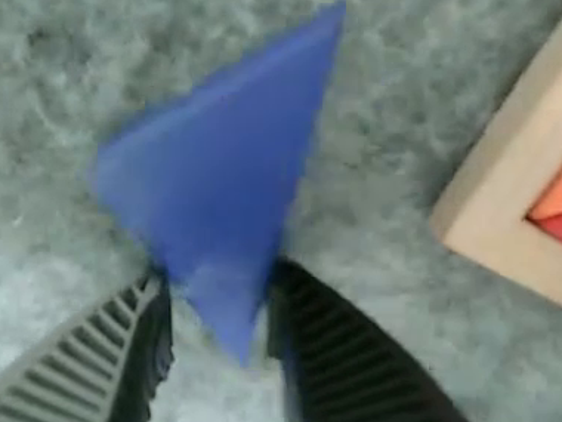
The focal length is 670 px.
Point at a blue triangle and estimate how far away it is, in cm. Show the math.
Location: (201, 175)
Edges: (125, 132), (296, 182)
Size in pixels = sqrt((296 - 125)^2 + (182 - 132)^2) = 178 px
True size ≈ 2.8 cm
Depth = focal length * true size / size in pixels = 670 * 2.8 / 178 = 10.5 cm
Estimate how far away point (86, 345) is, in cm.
9.5
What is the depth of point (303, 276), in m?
0.110
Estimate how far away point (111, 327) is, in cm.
9.9
